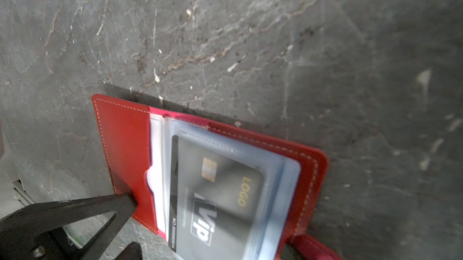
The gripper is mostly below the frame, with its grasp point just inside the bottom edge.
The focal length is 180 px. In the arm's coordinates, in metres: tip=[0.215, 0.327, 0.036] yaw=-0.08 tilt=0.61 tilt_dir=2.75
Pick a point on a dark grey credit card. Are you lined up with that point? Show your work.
Dark grey credit card: pixel (216, 186)
Where the gripper would land if it went straight down: (221, 236)
Gap right in the picture: about -0.002 m
Gap up in the picture: about 0.029 m
Picture right, in the arm's axes = (cos(yaw), sin(yaw)) = (cos(-0.08), sin(-0.08)) = (0.997, -0.080)
Picture up, in the arm's axes = (-sin(yaw), cos(yaw)) = (0.080, 0.997)
Move = gap right * picture right + gap up * picture up = -0.002 * (0.997, -0.080) + 0.029 * (0.080, 0.997) = (0.000, 0.029) m
New position = tip + move = (0.215, 0.327) + (0.000, 0.029) = (0.215, 0.356) m
Distance to move = sqrt(0.000^2 + 0.029^2) = 0.029 m
Lined up (within 0.02 m)? 0.029 >= 0.02, so no
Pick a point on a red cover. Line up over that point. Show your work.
Red cover: pixel (123, 117)
Where the gripper would land if it went straight down: (221, 236)
Gap right in the picture: about -0.081 m
Gap up in the picture: about 0.057 m
Picture right, in the arm's axes = (cos(yaw), sin(yaw)) = (cos(-0.08), sin(-0.08)) = (0.997, -0.080)
Picture up, in the arm's axes = (-sin(yaw), cos(yaw)) = (0.080, 0.997)
Move = gap right * picture right + gap up * picture up = -0.081 * (0.997, -0.080) + 0.057 * (0.080, 0.997) = (-0.076, 0.063) m
New position = tip + move = (0.215, 0.327) + (-0.076, 0.063) = (0.139, 0.390) m
Distance to move = sqrt((-0.076)^2 + 0.063^2) = 0.099 m
Lined up before moving (within 0.02 m)? 0.099 >= 0.02, so no
